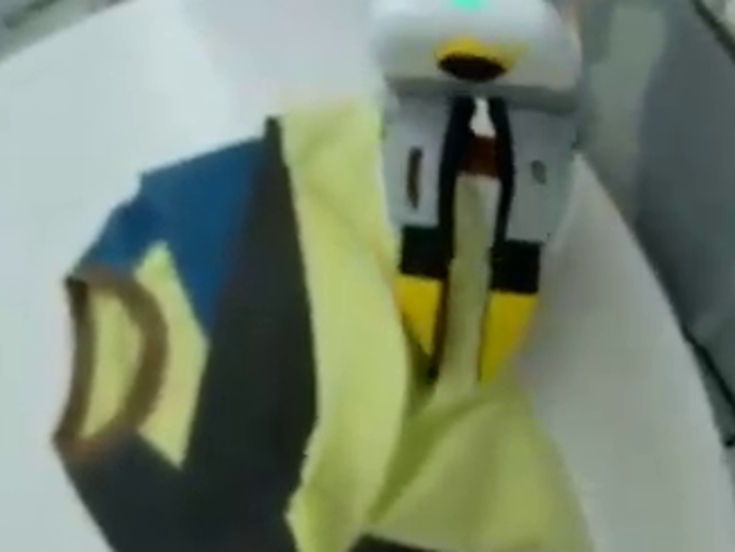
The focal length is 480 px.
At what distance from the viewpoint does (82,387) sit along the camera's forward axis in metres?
0.253

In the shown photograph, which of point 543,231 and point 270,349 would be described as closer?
point 543,231

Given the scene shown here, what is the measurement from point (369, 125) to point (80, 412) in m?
0.281

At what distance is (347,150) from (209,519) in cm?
25.4

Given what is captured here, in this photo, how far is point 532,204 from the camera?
0.191 metres

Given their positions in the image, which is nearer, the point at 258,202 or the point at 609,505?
the point at 609,505

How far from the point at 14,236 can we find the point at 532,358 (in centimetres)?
42.7

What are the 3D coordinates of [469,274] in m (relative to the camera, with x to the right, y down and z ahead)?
(0.053, -0.002, 0.249)

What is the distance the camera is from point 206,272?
29.3cm

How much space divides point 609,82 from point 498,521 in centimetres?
34.1

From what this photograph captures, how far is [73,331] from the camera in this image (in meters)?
0.274

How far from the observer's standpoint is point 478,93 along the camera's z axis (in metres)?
0.184

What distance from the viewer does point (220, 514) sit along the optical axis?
0.679 ft

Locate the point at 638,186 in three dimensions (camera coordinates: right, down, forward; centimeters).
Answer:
(21.1, -7.8, 32.9)

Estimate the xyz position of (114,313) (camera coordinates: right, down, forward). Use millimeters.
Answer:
(-164, 19, 283)

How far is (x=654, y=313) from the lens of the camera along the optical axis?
0.874 feet

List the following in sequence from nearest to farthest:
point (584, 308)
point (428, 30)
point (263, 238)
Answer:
point (428, 30), point (584, 308), point (263, 238)

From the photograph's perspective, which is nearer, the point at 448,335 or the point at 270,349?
the point at 448,335

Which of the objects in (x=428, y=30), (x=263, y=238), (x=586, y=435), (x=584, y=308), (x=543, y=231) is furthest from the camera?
(x=263, y=238)

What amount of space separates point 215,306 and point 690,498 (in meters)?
0.300

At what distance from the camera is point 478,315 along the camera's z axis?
0.787ft

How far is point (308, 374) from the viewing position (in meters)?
0.247

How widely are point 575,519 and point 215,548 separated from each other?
17.5 cm
